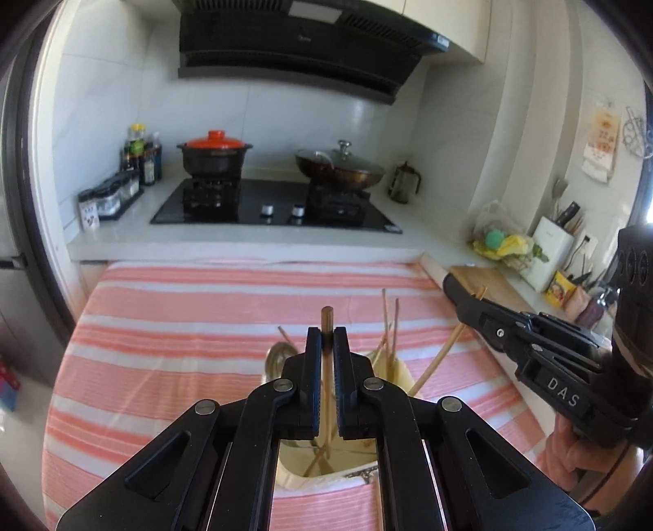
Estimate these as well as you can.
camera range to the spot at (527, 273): 0.715 meters
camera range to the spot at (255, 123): 0.886 meters
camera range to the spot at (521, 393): 0.363 meters
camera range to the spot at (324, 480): 0.160 meters
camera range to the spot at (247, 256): 0.574 meters
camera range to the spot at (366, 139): 1.039 meters
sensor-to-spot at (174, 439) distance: 0.048 meters
